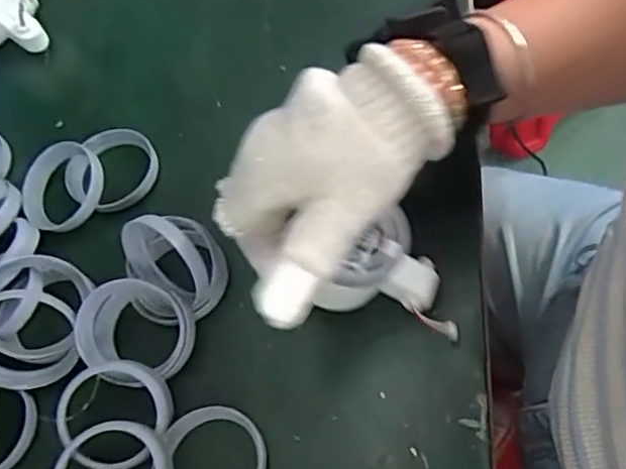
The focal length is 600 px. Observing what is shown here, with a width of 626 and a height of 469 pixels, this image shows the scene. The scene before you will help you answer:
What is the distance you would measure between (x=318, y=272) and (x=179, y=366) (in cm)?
12.1

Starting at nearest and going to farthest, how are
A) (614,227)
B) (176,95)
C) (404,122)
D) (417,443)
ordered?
(404,122), (417,443), (614,227), (176,95)

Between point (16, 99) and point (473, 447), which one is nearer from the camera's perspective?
point (473, 447)

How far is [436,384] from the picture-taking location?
0.322 m

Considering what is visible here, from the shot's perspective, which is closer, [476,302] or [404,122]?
[404,122]

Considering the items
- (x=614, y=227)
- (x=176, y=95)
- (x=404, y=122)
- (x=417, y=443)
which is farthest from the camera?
(x=176, y=95)

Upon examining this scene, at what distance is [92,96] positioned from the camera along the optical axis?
0.473 meters

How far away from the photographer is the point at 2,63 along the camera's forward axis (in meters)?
0.512

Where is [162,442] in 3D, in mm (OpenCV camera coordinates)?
(-79, 112, 335)

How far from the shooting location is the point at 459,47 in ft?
0.943

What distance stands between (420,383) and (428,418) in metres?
0.019

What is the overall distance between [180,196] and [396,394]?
20.4 cm

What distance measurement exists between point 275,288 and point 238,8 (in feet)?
0.912

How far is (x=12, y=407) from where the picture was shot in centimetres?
36.9

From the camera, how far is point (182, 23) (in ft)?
1.557

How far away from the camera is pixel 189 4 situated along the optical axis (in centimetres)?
47.9

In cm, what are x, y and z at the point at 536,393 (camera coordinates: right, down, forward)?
(17.5, 12.5, 44.6)

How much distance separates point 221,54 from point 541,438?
357mm

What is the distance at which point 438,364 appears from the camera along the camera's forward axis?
0.326 meters

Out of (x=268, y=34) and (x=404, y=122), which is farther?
(x=268, y=34)

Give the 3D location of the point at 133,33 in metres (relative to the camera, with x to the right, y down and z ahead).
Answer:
(-0.128, -0.147, 0.474)

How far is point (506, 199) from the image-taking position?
1.727 ft

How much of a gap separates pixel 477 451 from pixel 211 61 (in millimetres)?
326
